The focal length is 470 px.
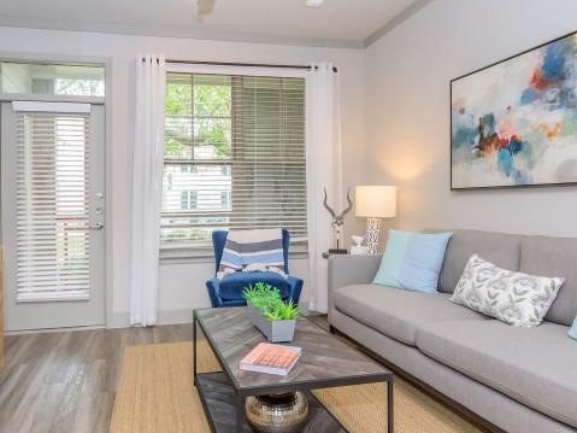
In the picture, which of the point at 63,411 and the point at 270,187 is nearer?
the point at 63,411

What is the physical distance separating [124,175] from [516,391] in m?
3.54

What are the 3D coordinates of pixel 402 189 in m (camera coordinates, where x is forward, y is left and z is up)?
(4.40, -1.03, 0.24)

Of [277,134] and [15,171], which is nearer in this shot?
[15,171]

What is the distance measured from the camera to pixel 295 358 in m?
1.81

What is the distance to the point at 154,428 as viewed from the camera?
7.31 feet

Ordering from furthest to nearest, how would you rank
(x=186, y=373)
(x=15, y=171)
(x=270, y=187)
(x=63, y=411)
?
(x=270, y=187) > (x=15, y=171) > (x=186, y=373) > (x=63, y=411)

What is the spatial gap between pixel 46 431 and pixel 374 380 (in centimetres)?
164

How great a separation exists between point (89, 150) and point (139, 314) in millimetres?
1570

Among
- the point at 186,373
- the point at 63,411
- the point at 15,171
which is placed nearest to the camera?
the point at 63,411

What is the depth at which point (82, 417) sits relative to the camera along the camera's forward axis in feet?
7.67

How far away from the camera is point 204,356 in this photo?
3334mm

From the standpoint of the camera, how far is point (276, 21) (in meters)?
4.35

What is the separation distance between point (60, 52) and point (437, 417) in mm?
4115

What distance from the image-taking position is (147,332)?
4.06 metres

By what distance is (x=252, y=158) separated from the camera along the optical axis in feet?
15.3

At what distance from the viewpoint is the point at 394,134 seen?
452 centimetres

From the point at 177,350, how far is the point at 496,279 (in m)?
2.26

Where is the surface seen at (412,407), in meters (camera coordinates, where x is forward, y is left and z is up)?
(2.56, -0.66, -1.03)

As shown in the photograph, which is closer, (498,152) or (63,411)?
(63,411)

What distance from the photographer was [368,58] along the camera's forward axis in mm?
5001

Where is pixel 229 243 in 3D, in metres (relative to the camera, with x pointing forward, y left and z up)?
(4.14, 0.53, -0.24)

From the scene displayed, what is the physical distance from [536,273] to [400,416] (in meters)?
1.06
